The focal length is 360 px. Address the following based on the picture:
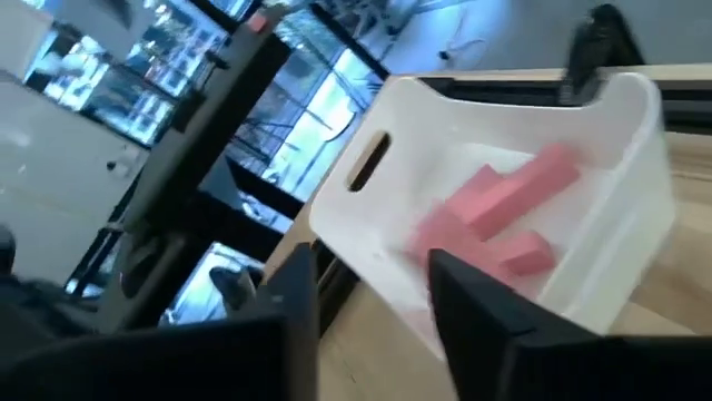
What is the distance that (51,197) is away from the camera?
2.335 metres

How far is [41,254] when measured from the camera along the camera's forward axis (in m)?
2.405

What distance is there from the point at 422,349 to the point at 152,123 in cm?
287.8

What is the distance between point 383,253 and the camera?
0.998ft

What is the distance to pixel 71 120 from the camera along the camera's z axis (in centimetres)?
230.3

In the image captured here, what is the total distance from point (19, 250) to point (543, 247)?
3191 mm

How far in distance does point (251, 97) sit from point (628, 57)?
1.736ft

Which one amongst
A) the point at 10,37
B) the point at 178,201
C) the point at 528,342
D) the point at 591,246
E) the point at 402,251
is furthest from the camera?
the point at 10,37

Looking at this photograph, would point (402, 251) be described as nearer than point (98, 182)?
Yes

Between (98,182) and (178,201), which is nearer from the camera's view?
(178,201)

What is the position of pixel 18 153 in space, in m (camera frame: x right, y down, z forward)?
(-2.131, -0.301, 2.208)

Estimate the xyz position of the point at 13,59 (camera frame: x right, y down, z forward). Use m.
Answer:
(-2.155, -0.876, 2.210)

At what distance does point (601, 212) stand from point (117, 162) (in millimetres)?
2943

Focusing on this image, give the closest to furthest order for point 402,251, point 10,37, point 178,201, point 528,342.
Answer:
1. point 528,342
2. point 402,251
3. point 178,201
4. point 10,37

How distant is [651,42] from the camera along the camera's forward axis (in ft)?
3.912

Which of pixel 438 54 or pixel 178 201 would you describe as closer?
pixel 178 201

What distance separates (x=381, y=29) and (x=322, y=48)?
524mm

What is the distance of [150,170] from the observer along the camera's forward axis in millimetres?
712

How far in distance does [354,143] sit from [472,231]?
118 mm

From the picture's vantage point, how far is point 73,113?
230.6 centimetres

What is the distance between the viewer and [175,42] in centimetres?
253.2

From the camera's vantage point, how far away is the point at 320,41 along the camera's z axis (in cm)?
277.0

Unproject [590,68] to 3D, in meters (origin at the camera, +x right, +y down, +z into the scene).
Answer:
(0.145, -0.085, 0.229)
